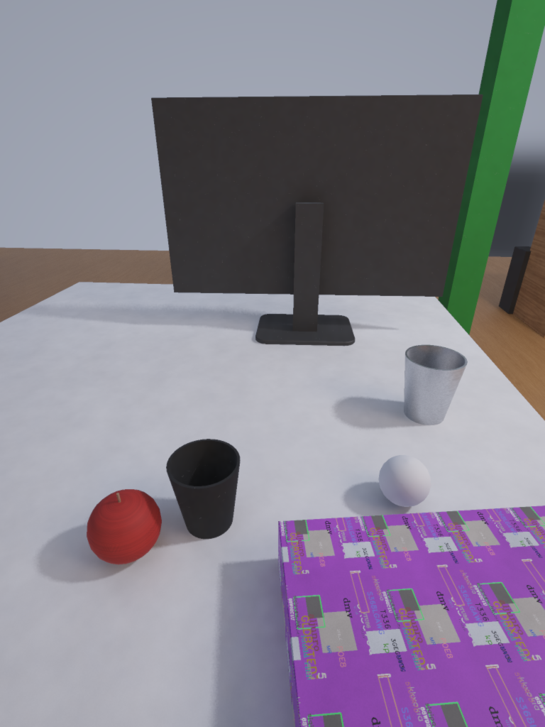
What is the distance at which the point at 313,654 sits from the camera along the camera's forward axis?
0.885 ft

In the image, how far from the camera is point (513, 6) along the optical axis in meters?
1.19

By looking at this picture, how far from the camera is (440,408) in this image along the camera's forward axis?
576 mm

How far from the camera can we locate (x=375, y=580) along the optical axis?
1.041ft

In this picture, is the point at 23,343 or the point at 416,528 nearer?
the point at 416,528

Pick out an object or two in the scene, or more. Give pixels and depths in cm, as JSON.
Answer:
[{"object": "monitor", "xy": [313, 199], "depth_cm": 79.3}, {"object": "ball", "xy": [404, 480], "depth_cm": 42.5}]

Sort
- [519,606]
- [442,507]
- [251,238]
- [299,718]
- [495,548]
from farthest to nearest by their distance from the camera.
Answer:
[251,238], [442,507], [495,548], [519,606], [299,718]

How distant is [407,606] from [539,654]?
0.09 m

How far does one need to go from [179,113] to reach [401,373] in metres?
0.64

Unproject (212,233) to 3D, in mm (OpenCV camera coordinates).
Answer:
(-127, -274, 836)

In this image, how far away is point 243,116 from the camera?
0.74 m

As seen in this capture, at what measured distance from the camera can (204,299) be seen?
1.13 meters

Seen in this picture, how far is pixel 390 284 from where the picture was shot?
33.96 inches

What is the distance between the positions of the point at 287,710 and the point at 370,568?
4.53 inches

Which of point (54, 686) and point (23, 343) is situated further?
point (23, 343)

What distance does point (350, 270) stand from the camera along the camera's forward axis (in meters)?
0.85

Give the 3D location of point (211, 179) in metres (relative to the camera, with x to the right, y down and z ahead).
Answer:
(-0.123, -0.368, 0.788)

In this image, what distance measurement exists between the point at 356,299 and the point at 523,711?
0.98m
